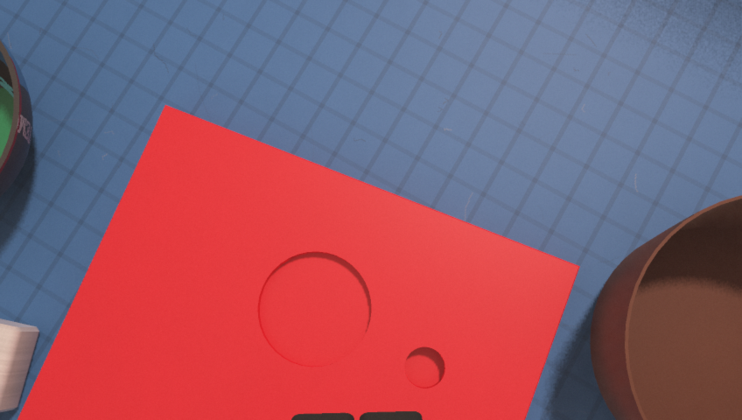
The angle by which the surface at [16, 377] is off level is 90°.
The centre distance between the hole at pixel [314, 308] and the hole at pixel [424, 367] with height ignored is 5.7 cm.
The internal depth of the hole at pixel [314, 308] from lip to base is 0.5 cm.
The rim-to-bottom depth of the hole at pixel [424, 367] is 0.8 cm.
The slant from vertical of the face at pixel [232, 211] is 90°.
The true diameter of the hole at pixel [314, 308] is 5.3 cm.
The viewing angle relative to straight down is 10°.
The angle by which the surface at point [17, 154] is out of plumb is 13°.
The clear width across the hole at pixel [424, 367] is 1.8 cm.
